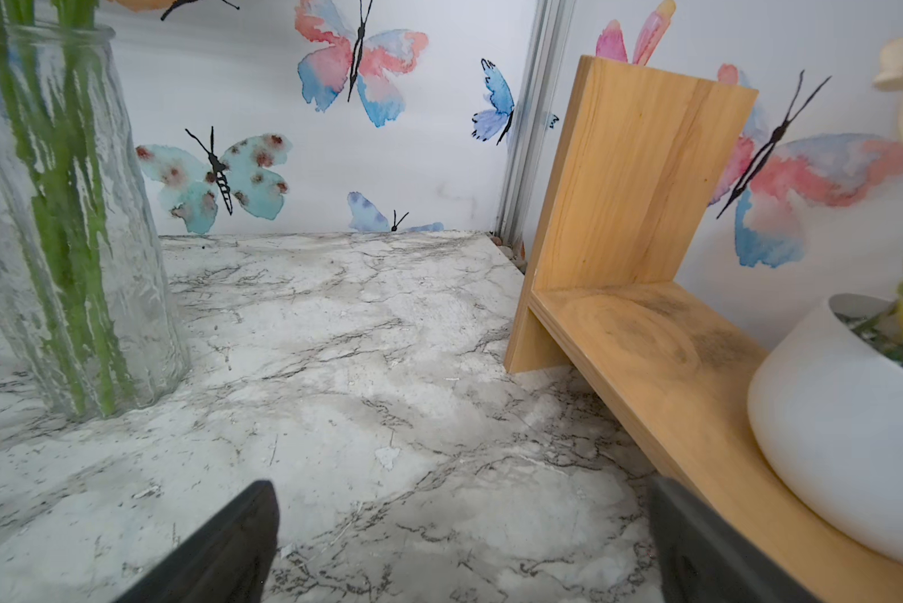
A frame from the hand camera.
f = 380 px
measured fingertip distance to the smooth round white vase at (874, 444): 0.165 m.
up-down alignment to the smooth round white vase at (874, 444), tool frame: 0.026 m down.
